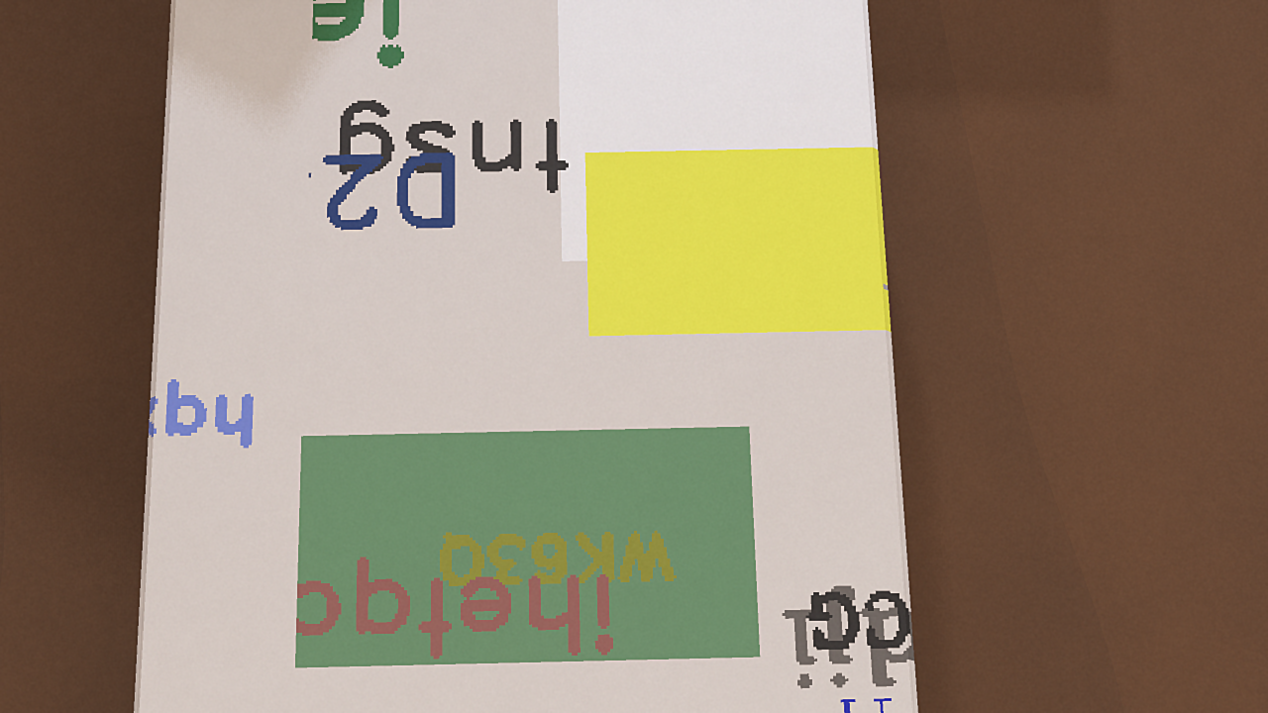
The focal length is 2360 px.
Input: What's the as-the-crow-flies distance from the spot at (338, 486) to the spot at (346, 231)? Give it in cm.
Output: 3.5
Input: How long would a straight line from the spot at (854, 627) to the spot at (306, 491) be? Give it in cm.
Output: 7.1
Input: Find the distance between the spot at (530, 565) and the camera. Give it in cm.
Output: 29.4
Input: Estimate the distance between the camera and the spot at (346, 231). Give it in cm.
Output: 31.1
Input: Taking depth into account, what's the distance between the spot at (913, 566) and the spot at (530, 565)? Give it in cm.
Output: 6.7
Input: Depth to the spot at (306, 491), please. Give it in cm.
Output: 29.8
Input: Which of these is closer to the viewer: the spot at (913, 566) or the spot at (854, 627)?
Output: spot at (854, 627)
